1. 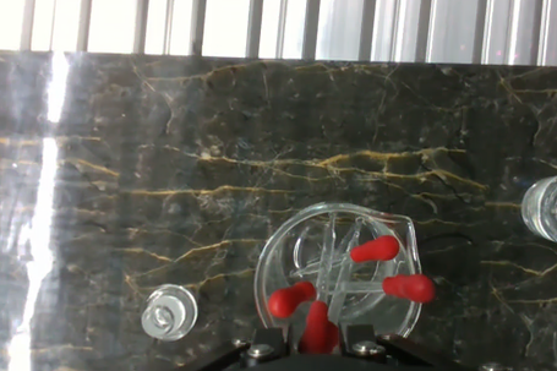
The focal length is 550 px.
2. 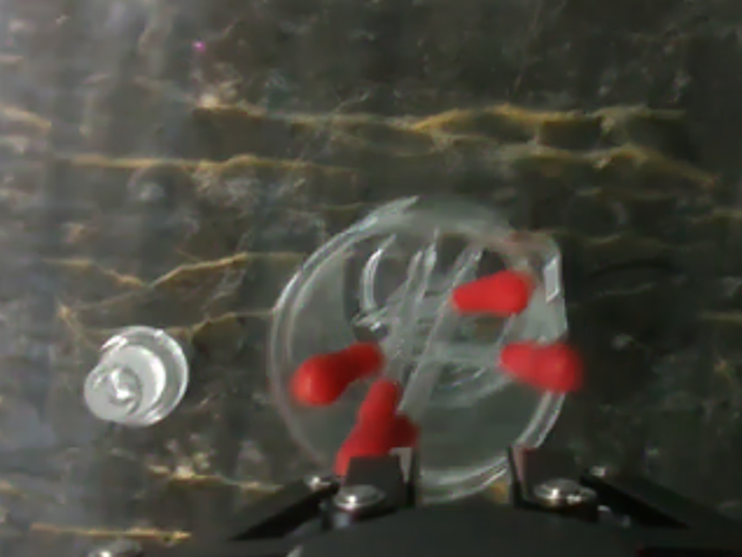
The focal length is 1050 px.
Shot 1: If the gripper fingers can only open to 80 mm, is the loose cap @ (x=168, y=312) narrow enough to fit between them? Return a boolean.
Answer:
true
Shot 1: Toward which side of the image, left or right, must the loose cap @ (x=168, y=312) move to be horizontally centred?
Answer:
right
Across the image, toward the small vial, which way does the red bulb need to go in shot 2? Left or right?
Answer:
left
